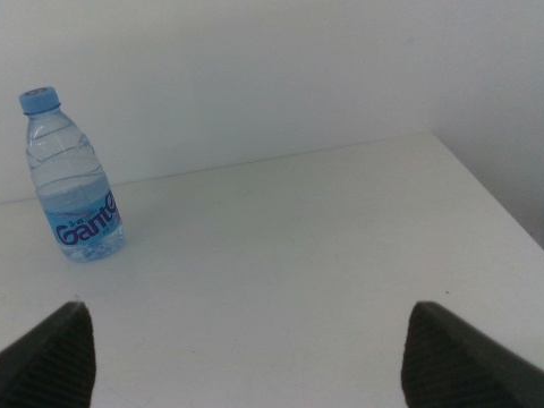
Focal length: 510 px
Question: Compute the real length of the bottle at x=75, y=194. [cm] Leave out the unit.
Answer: 16.9

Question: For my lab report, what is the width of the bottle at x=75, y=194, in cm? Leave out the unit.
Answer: 6.2

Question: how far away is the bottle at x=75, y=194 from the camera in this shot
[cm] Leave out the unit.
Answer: 47.1

